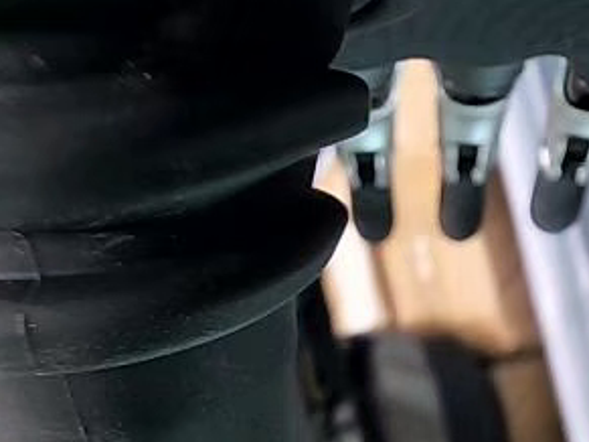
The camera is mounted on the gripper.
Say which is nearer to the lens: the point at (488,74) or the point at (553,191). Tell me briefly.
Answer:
Looks like the point at (488,74).
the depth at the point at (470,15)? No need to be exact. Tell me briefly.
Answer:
4 in from the camera.
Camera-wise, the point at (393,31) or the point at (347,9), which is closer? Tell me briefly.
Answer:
That's the point at (347,9).
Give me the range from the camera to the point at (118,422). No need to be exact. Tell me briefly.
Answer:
3 in, roughly.
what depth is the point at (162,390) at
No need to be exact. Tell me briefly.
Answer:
That's 3 in.
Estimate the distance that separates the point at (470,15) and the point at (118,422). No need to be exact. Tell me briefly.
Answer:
I'd say 3 in.
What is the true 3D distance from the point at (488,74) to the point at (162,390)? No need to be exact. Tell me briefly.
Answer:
Somewhere around 4 in.
